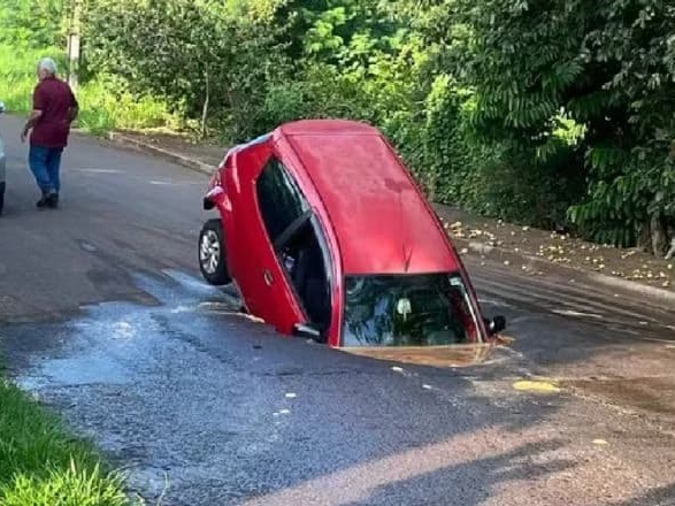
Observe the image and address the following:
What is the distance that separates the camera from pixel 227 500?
517 centimetres

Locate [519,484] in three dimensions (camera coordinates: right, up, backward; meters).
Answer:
(0.85, -1.09, -5.63)

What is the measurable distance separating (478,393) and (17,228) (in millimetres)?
7433

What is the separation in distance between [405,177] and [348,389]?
2.80 m

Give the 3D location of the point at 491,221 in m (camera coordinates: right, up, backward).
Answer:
(2.21, 0.45, -17.25)

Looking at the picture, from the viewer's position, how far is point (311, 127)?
10.1 meters

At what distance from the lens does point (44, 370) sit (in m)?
7.39

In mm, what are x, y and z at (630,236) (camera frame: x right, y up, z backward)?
(3871, 220, -15836)

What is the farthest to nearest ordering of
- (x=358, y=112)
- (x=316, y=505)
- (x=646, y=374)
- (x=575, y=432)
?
(x=358, y=112) > (x=646, y=374) > (x=575, y=432) > (x=316, y=505)

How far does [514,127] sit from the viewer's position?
15084mm

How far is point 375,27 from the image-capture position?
31571 mm

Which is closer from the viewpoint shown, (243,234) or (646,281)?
(243,234)

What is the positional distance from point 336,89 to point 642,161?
34.6 ft

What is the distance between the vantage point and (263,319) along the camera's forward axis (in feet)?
31.2

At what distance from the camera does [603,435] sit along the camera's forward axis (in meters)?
6.63

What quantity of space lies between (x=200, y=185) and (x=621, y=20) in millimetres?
8405

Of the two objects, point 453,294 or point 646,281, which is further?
point 646,281

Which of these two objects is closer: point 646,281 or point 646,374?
point 646,374

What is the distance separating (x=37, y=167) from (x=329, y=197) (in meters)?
6.84

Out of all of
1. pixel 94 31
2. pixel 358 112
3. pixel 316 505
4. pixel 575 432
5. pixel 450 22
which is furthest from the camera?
pixel 94 31

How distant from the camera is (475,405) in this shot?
711 centimetres

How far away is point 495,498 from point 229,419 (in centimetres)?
167

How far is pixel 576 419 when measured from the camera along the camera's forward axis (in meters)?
6.96
